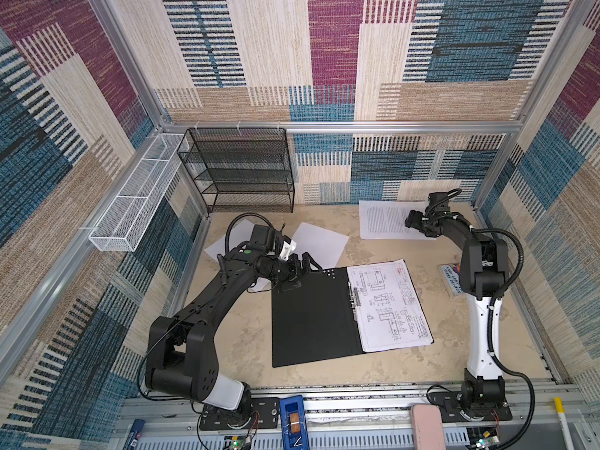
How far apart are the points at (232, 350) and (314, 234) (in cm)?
50.1
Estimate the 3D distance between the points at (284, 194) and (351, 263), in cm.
35.2
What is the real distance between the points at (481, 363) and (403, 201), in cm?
75.4
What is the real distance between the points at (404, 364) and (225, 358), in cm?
52.8
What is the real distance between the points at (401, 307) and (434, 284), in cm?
16.0
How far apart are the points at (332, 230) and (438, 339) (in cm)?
54.5
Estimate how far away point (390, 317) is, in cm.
91.0
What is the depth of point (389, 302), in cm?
94.5
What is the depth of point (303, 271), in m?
0.75
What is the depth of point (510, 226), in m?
1.06
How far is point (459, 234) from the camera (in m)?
0.76
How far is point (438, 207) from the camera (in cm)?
92.0
